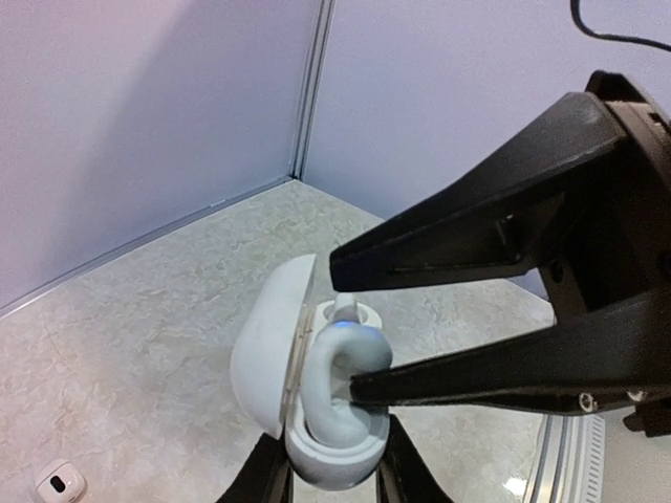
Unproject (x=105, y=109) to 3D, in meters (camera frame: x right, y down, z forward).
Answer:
(-0.345, -0.209, 0.441)

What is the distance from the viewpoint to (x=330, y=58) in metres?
0.80

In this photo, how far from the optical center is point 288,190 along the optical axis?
2.813 feet

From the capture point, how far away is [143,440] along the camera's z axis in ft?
1.02

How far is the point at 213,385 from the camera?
39.5cm

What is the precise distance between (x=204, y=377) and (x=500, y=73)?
29.07 inches

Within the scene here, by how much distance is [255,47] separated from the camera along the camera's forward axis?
64.2cm

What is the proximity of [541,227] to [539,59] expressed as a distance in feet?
2.23

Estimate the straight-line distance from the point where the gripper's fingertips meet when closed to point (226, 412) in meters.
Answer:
0.33

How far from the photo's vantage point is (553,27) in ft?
1.66

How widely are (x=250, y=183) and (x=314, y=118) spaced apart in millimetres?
244

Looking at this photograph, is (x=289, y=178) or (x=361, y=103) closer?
(x=361, y=103)

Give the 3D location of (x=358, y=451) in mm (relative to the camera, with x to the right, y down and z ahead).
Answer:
(5, 43, 67)

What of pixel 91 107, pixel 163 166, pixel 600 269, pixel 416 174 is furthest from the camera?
pixel 416 174

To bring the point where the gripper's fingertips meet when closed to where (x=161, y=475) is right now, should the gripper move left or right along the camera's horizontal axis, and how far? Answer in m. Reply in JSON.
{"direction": "left", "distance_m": 0.175}

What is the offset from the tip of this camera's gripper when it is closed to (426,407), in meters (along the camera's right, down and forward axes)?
(0.121, 0.155, 0.328)

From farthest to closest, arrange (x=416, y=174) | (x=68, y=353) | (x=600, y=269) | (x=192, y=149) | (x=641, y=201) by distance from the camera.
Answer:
(x=416, y=174) → (x=192, y=149) → (x=68, y=353) → (x=600, y=269) → (x=641, y=201)

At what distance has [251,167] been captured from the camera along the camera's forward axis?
0.81m

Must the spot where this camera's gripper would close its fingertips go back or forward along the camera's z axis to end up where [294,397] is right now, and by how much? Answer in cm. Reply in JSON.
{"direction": "back", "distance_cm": 1.9}

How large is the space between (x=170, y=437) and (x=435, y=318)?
1.433 ft

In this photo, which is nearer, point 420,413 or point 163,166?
point 420,413

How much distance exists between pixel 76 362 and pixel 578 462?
2.270 ft

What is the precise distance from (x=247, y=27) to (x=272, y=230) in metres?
0.41

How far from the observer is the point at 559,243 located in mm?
97

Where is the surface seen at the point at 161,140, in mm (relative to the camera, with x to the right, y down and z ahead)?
(-301, -187, 565)

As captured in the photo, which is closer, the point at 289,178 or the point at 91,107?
the point at 91,107

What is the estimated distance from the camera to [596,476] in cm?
33.3
